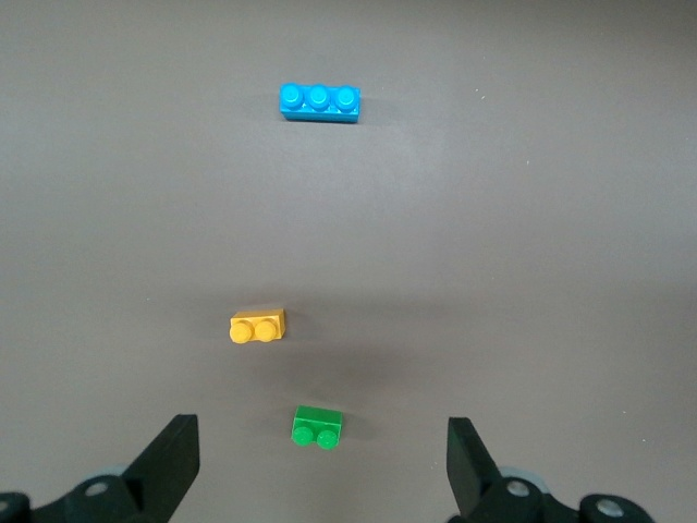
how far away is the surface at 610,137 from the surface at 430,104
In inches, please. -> That's roughly 9.4 inches.
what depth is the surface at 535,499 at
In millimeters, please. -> Somewhere near 101 millimeters.
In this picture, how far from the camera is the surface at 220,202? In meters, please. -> Close to 0.548 meters.
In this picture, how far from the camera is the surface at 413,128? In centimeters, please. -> Approximately 53.9 centimeters.
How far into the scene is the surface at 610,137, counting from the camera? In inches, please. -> 21.5 inches from the camera.
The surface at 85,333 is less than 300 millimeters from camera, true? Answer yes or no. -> no
